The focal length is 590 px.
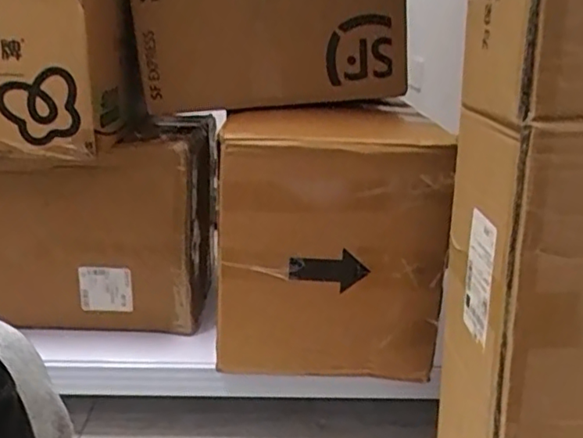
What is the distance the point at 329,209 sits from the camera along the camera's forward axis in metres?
0.78

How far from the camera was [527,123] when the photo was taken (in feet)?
1.58

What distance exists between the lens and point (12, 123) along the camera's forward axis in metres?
0.75

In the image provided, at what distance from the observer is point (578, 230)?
0.51 metres

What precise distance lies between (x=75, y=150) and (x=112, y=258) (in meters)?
0.21

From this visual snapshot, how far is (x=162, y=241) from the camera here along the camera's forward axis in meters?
0.89

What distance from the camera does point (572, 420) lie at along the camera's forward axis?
0.55 metres

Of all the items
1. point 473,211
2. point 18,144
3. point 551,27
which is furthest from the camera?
point 18,144

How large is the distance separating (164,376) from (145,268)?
166 mm

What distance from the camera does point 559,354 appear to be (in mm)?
533

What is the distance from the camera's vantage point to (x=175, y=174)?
872 millimetres

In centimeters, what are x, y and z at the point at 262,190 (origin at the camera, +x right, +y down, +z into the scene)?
(-3.9, -3.8, 77.6)

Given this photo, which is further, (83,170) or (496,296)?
(83,170)

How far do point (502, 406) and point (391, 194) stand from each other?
30.4 cm

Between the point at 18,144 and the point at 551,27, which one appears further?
the point at 18,144

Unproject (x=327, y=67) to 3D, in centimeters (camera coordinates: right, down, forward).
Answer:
(5.6, -23.1, 90.2)

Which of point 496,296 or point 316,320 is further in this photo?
point 316,320

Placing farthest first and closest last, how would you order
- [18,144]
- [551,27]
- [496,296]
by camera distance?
[18,144] > [496,296] > [551,27]

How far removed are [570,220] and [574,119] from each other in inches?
3.42

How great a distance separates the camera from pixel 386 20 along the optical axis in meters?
0.85

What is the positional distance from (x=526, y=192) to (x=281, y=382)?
1.601 ft

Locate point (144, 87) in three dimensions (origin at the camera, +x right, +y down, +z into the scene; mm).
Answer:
(-218, -196, 879)

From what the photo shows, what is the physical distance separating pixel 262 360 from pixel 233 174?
0.27 meters
